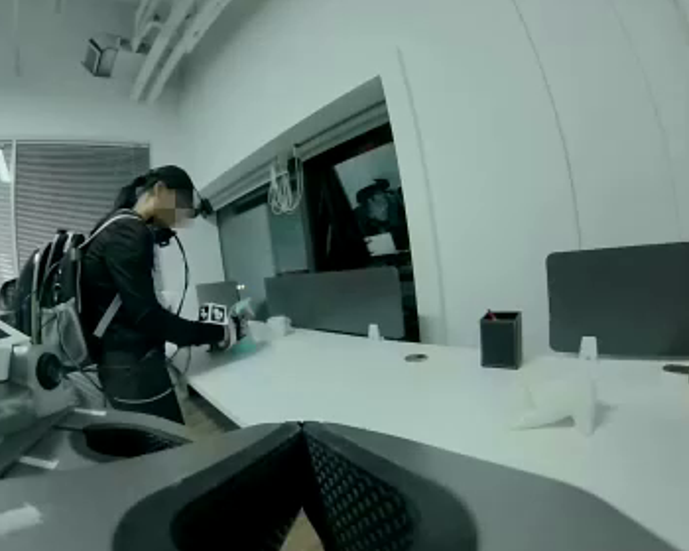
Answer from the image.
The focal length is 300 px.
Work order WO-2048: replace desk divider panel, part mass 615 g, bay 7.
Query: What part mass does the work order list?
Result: 615 g
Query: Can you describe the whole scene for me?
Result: A person in dark clothes and a cap, wearing a backpack and head-mounted gear, stands at the far end of a long white table and reaches toward some items on it. The table has dark divider panels, a black pen holder and a whitish translucent object on it, with a window in the white wall behind. Dark gripper parts fill the bottom of the view.
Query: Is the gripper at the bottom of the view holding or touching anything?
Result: No, nothing that can be seen.
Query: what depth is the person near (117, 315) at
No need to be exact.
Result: 2 ft
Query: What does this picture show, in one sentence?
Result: It shows an office-like room seen over a dark gripper, with a person wearing a backpack working at a long white table.
